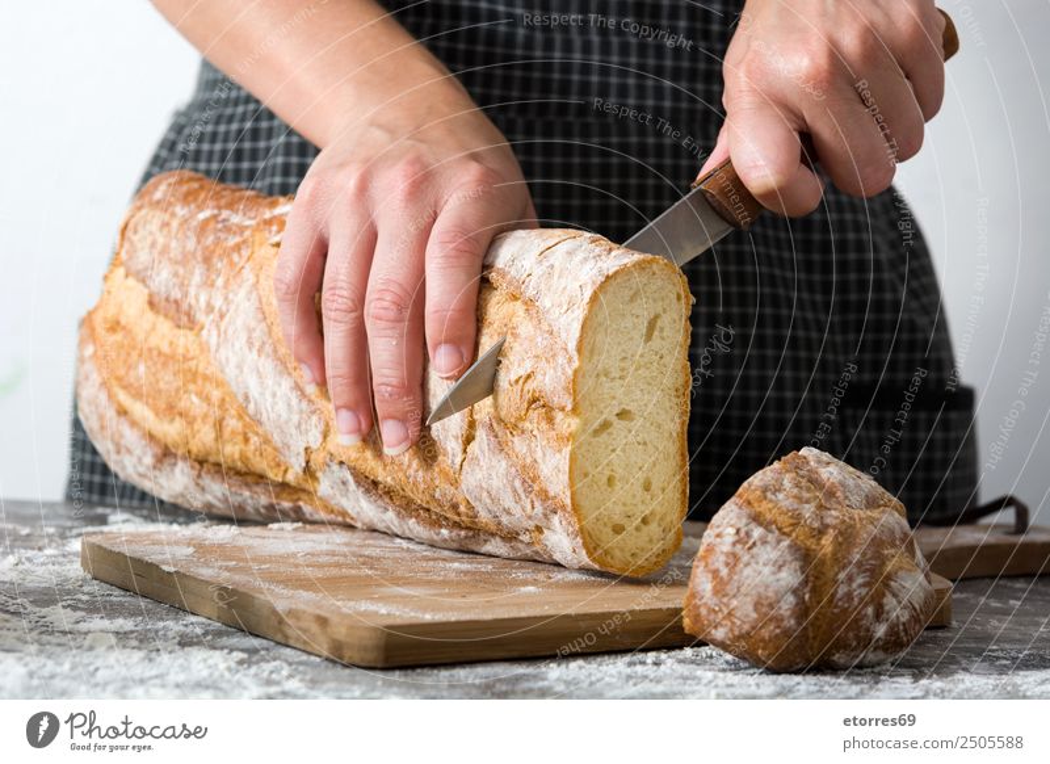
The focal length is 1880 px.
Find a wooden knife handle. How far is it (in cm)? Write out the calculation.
Location: (738, 192)
Edge pixels: (714, 208), (956, 32)
Size in the image = √((956 - 714)² + (208 - 32)²) = 299 px
True size ≈ 13.4 cm
Distance = focal length × true size / size in the image = 1880 × 13.4 / 299 = 84.3 cm
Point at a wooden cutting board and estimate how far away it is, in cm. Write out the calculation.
Location: (397, 595)
Edge pixels: (82, 562), (948, 621)
Size in the image = √((948 - 82)² + (621 - 562)²) = 868 px
True size ≈ 36.0 cm
Distance = focal length × true size / size in the image = 1880 × 36.0 / 868 = 78.0 cm
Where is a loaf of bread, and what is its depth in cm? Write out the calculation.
Location: (471, 466)
Edge pixels: (83, 340), (681, 440)
Size in the image = √((681 - 83)² + (440 - 340)²) = 606 px
True size ≈ 28.5 cm
Distance = focal length × true size / size in the image = 1880 × 28.5 / 606 = 88.4 cm
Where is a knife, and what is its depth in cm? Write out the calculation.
Location: (659, 236)
Edge pixels: (427, 418), (954, 32)
Size in the image = √((954 - 427)² + (418 - 32)²) = 653 px
True size ≈ 29.5 cm
Distance = focal length × true size / size in the image = 1880 × 29.5 / 653 = 84.9 cm
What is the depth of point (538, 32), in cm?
103.4
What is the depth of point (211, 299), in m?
0.98
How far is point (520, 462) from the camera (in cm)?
82.9
